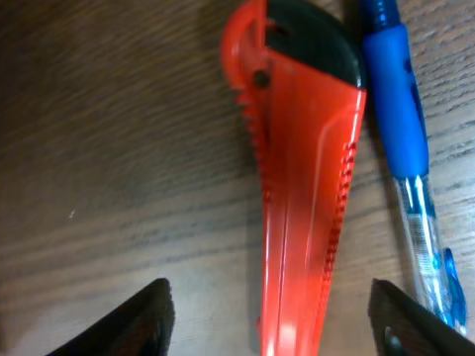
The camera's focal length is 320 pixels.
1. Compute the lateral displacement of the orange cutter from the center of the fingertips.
right: 4 millimetres
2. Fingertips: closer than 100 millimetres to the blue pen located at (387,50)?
yes
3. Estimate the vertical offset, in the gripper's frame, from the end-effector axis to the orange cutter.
up: 66 millimetres
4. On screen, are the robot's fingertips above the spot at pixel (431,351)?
yes
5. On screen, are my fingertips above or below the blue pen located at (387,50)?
below
